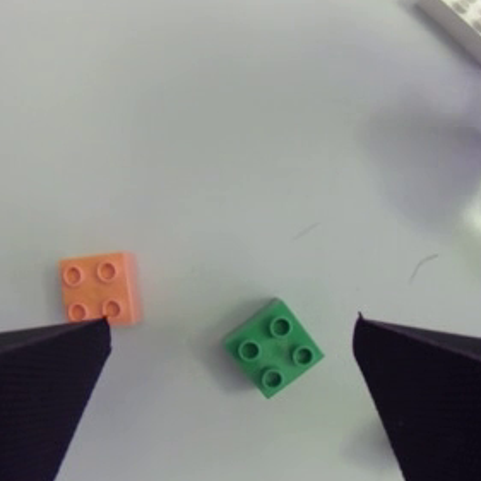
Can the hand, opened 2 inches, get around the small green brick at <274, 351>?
Yes.
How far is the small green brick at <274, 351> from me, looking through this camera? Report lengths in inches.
Around 6.2 inches.
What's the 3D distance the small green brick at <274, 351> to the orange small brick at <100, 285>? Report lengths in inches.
Around 3.1 inches.
